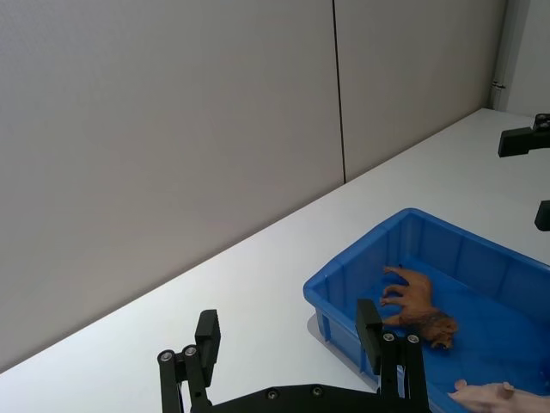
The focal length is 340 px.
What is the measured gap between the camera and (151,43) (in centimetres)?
34.3

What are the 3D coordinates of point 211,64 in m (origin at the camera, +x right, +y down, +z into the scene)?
(-0.074, -0.158, 0.387)

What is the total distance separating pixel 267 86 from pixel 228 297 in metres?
0.272

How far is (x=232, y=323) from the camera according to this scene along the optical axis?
382 millimetres

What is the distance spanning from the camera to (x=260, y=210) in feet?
1.681

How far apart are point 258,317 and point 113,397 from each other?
0.530 ft

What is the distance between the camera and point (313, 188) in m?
0.559

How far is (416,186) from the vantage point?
0.553m

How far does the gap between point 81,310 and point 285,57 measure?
0.404 m

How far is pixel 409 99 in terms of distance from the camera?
60.9 cm

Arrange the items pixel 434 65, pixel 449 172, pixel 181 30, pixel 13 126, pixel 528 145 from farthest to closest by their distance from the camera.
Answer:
pixel 434 65 → pixel 449 172 → pixel 181 30 → pixel 13 126 → pixel 528 145

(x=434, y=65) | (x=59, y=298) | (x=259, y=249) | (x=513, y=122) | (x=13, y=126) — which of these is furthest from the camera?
(x=513, y=122)

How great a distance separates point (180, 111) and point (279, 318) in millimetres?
261

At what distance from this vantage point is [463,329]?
33.2 cm

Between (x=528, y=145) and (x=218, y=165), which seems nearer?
(x=528, y=145)

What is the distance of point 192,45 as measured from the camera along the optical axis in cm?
36.7

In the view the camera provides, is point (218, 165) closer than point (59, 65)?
No

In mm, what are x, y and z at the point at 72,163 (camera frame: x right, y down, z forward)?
(-207, -39, 342)

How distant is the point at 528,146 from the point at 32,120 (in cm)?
41.2

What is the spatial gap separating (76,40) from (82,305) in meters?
0.292

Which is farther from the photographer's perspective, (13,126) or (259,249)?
(259,249)

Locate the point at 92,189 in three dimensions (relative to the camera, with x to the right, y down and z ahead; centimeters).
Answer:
(-19.8, -1.3, 36.3)

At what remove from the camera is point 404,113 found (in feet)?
2.025
